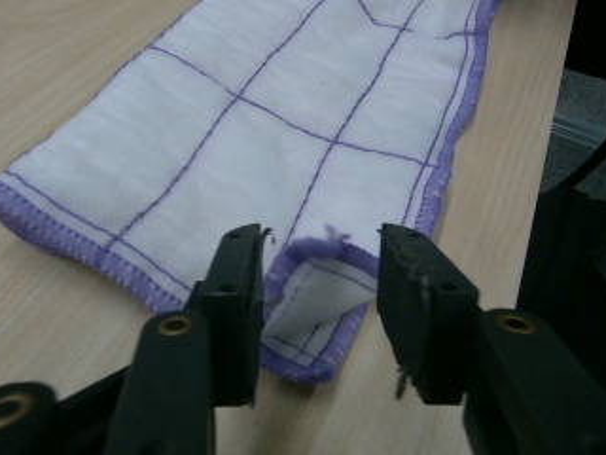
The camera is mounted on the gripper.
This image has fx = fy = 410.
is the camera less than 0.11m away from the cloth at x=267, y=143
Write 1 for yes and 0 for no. 0
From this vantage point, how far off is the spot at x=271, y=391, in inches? It's roughly 4.6in from the lens.
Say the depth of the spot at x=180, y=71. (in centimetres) 17.5cm or so.
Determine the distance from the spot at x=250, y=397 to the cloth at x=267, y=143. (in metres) Roughly 0.116m in a straight line.
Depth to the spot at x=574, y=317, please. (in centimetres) 25.2cm.
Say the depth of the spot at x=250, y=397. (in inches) Close to 2.9in.
